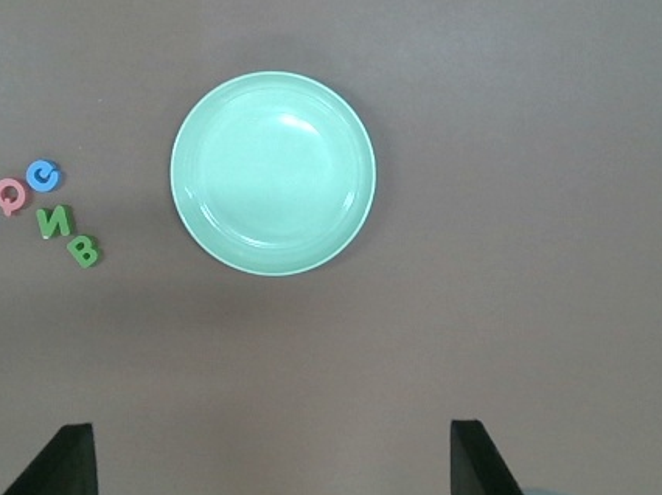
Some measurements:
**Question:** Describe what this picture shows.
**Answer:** A top-down view of a grey-brown surface holding a round mint-green plate and a few colourful toy letters at the left, with two dark gripper fingers at the bottom edge.

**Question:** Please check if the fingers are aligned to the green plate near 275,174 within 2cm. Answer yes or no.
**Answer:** No.

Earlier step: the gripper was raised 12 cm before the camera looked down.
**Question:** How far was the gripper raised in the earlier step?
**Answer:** The gripper was raised 12 cm.

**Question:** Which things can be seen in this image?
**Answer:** A mint-green plate, four colourful toy letters, two dark gripper fingers and a bit of something bluish at the bottom edge.

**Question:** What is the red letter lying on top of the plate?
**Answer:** No letter is on it; the plate is empty.

